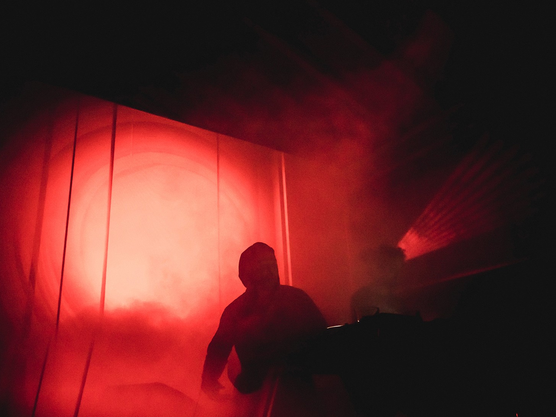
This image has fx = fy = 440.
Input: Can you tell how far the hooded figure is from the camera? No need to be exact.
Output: about 240 cm
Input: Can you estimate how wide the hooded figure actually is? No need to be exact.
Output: about 48 cm
